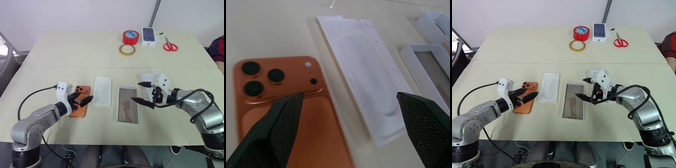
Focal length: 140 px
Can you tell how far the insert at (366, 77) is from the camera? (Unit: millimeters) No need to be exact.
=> around 177 mm
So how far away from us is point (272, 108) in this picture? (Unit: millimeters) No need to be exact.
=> around 69 mm
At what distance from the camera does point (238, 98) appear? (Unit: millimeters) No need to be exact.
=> around 107 mm
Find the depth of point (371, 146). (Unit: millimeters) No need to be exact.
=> around 136 mm
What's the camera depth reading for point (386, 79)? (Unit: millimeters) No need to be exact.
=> around 190 mm
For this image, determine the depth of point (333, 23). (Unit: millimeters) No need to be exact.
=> around 205 mm
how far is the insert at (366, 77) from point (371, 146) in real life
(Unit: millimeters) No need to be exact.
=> around 82 mm
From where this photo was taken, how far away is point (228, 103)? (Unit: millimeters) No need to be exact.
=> around 112 mm
